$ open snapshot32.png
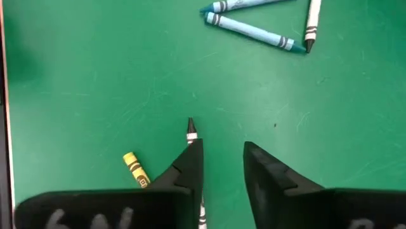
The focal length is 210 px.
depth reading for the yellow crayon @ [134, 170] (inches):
6.6
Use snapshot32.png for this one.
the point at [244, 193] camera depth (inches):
6.6
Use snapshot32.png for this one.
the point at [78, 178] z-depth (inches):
6.9
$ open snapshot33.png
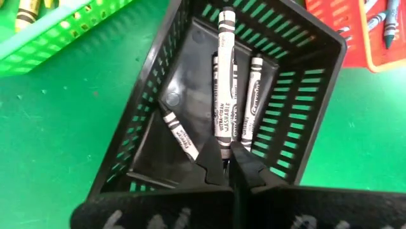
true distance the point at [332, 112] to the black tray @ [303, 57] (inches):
3.6
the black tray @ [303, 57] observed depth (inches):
6.2
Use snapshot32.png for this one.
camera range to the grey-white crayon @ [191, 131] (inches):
6.8
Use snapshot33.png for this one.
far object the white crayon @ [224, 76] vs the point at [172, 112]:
point at [172, 112]
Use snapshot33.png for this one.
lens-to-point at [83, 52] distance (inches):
5.4
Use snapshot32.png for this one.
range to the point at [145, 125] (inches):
7.0
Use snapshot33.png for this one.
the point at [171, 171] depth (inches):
6.2
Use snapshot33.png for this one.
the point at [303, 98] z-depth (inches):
5.9
